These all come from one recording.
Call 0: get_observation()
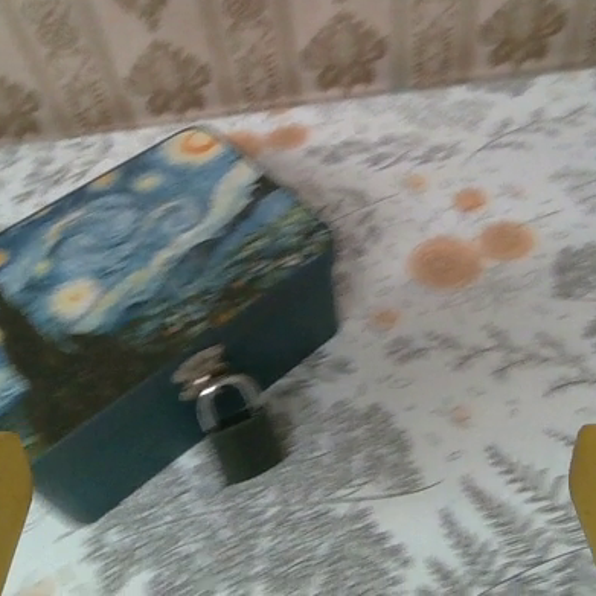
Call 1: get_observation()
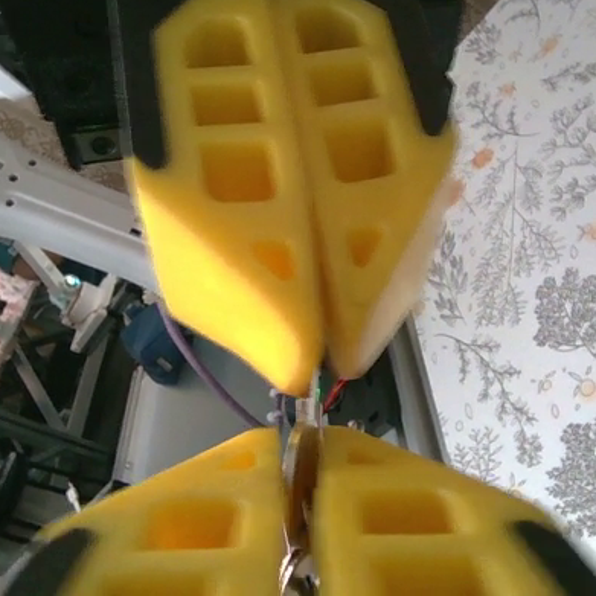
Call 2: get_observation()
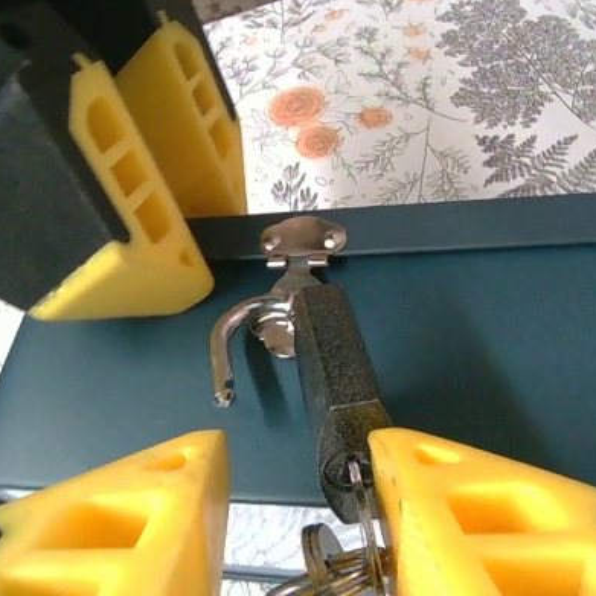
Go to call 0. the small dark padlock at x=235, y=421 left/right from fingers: left by 1.0 inches
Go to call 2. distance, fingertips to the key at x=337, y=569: 0.7 inches
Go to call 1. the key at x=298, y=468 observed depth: 3.1 inches
